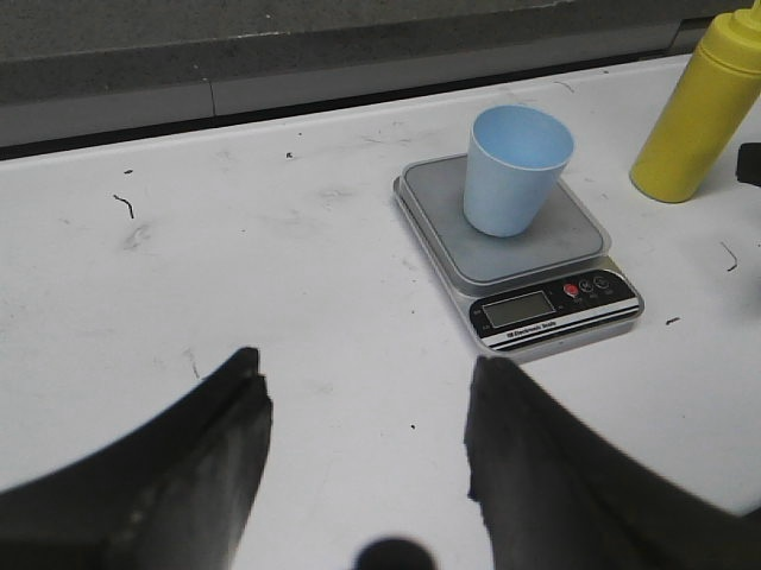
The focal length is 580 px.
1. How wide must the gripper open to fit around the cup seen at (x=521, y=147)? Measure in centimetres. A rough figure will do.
around 7 cm
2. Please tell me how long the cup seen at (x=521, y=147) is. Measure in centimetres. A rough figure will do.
around 10 cm
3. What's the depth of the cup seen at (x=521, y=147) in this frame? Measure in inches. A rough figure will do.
around 18 in
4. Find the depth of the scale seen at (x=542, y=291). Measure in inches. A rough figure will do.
around 18 in
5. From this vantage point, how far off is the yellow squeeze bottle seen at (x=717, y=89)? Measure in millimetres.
around 494 mm
